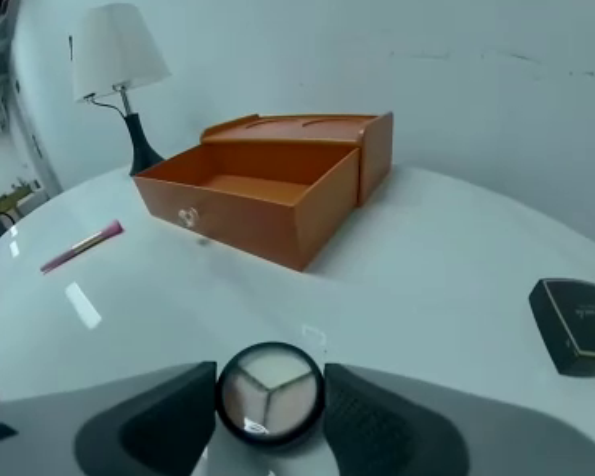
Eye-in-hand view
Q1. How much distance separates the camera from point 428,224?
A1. 22.9 centimetres.

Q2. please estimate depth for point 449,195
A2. 27.6 centimetres.

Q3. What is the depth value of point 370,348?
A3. 13.1 centimetres.

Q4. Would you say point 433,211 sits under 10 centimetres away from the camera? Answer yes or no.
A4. No.

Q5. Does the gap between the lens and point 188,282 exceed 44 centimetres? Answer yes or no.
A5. No.

